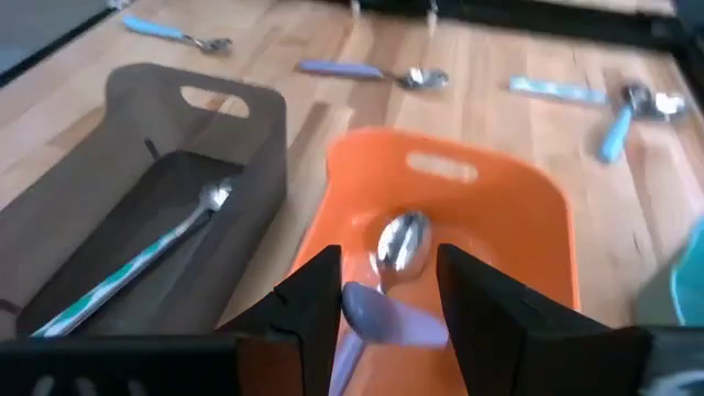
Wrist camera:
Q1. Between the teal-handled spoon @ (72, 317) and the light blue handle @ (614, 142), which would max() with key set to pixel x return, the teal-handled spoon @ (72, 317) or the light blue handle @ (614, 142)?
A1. the light blue handle

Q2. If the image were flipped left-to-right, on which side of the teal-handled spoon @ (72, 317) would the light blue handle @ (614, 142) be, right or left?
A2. left

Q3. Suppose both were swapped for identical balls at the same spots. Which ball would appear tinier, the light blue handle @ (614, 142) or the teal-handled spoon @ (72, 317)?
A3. the light blue handle

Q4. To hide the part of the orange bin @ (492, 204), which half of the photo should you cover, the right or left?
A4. right

